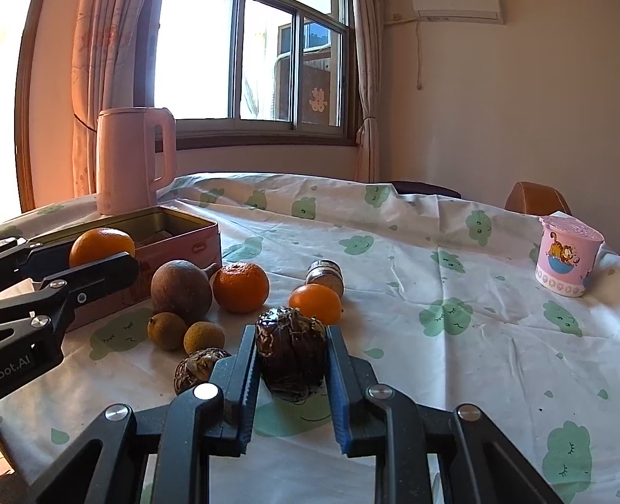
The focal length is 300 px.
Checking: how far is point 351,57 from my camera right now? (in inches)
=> 82.8 inches
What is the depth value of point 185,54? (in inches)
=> 47.0 inches
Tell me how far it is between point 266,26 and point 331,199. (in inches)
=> 68.7 inches
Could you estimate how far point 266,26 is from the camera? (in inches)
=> 59.8 inches
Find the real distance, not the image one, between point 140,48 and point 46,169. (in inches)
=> 26.0 inches
